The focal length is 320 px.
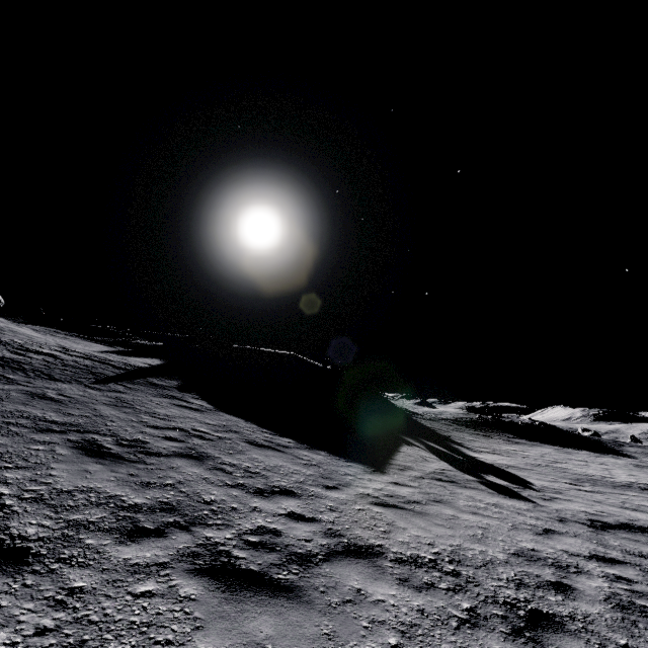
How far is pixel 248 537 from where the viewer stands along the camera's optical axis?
173 inches

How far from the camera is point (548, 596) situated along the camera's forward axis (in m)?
4.36

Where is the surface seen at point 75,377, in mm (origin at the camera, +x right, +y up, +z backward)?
(-9278, -1984, -12094)

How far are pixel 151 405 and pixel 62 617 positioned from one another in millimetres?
8890

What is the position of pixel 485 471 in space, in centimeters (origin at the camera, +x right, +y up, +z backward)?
(646, -589, -1295)

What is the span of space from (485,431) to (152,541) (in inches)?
1602

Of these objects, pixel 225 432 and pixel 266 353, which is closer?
pixel 225 432

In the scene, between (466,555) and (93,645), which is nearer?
(93,645)

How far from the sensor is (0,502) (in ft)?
12.8

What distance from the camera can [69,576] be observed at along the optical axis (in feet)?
10.00

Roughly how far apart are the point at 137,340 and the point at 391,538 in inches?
1649

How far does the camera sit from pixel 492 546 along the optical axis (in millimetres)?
5707

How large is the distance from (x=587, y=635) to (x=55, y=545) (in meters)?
5.99

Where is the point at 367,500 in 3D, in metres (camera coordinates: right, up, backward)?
(0.91, -3.72, -6.82)

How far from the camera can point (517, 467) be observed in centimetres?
1554

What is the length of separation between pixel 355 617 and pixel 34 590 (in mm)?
2935

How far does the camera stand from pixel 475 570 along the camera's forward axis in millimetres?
4699

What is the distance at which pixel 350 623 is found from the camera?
3170mm

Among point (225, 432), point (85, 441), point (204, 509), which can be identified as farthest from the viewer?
point (225, 432)

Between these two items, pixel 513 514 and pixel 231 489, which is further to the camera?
pixel 513 514

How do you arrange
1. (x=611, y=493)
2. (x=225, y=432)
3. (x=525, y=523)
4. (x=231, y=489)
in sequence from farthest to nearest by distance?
(x=611, y=493), (x=225, y=432), (x=525, y=523), (x=231, y=489)

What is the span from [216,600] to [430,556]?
328 cm

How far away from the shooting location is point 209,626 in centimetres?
280
